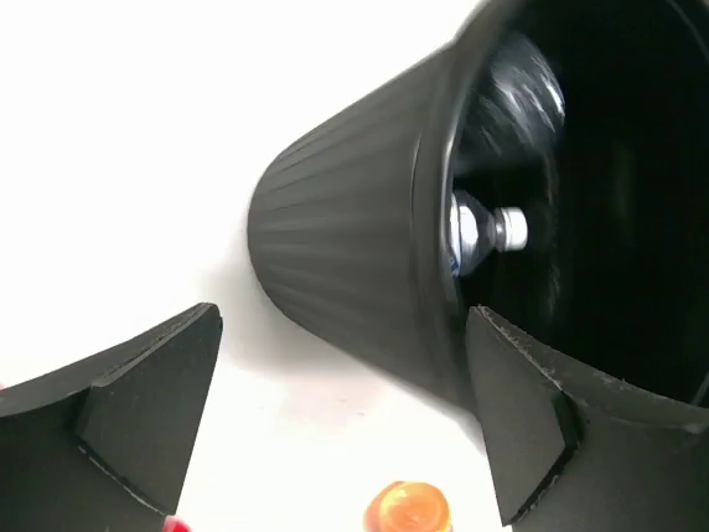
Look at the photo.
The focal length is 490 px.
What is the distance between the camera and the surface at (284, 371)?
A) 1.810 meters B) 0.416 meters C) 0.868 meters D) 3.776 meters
B) 0.416 meters
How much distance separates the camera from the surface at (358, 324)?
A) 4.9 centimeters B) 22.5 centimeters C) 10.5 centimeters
B) 22.5 centimeters
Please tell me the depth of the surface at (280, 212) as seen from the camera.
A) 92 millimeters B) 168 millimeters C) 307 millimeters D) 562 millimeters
C) 307 millimeters
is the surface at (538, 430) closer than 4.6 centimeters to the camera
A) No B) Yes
A) No
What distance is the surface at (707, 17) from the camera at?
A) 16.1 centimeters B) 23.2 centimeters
B) 23.2 centimeters
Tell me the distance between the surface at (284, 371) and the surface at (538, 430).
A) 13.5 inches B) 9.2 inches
A) 13.5 inches
